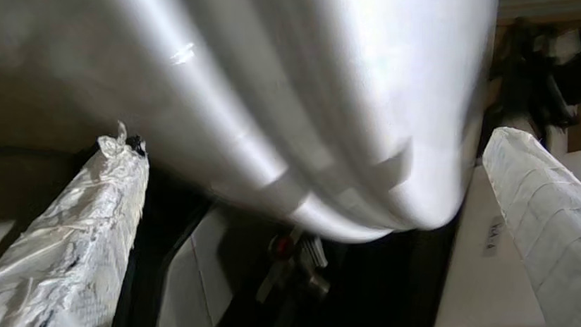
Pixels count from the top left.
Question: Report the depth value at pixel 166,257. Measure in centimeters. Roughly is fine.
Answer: Pixel 166,257 sits about 34cm away.

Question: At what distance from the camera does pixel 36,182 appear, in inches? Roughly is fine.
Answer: Roughly 21in.

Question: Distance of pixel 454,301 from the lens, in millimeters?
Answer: Around 305mm.

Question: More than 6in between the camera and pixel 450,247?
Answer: Yes

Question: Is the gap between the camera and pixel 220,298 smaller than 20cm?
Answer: No

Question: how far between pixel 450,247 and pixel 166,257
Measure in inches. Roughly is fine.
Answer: Roughly 8in in a straight line.

